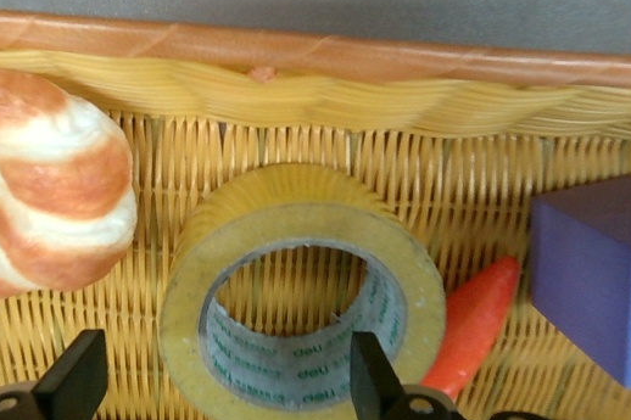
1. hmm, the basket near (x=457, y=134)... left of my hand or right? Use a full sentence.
Relative to the end effector, the basket near (x=457, y=134) falls on the right.
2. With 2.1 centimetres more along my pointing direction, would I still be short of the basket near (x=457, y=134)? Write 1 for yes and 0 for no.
1
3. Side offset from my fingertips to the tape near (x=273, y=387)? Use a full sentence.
The horizontal offset in the image from the tool tip to the tape near (x=273, y=387) is 18 millimetres right.
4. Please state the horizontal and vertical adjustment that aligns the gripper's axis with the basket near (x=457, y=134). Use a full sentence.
The in-plane displacement from the gripper axis to the basket near (x=457, y=134) amounts to 97 millimetres right and 81 millimetres up.
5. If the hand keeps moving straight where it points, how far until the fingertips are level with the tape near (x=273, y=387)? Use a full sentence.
Only counting the approach direction, the tape near (x=273, y=387) is forward of the fingertip plane by 44 millimetres.
